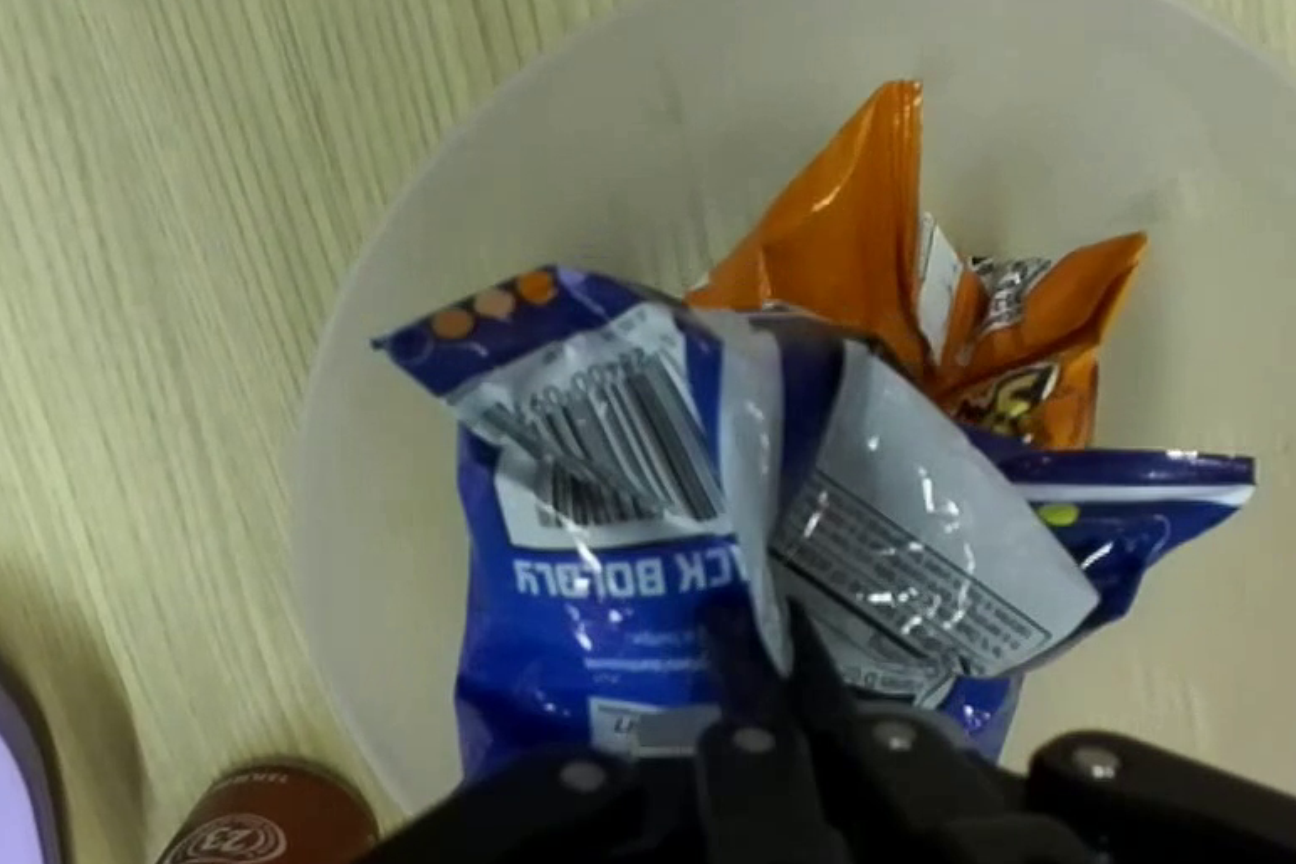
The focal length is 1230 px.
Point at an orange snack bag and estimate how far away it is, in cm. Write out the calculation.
Location: (986, 326)
Edges: (789, 186), (1107, 325)
Apparent span = √((1107 - 789)² + (325 - 186)²) = 347 px
Real span ≈ 6.5 cm
Distance = focal length · real span / apparent span = 1230 · 6.5 / 347 = 23.0 cm
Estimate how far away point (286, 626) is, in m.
0.33
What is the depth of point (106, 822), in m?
0.36
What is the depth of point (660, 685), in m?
0.16
